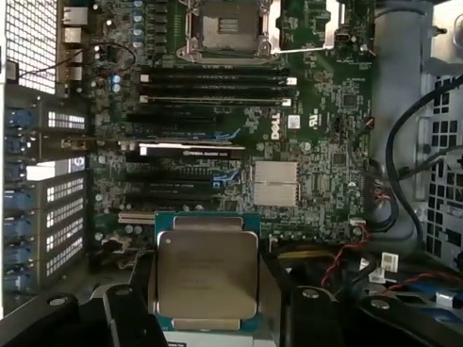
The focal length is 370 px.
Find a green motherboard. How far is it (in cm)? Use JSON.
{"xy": [310, 123], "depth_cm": 37.5}
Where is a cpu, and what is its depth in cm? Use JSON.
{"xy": [206, 273], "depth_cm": 15.9}
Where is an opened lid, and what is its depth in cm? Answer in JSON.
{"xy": [307, 14], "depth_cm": 37.1}
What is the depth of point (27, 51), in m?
0.297
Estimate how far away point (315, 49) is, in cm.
34.0
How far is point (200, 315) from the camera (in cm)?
16.0
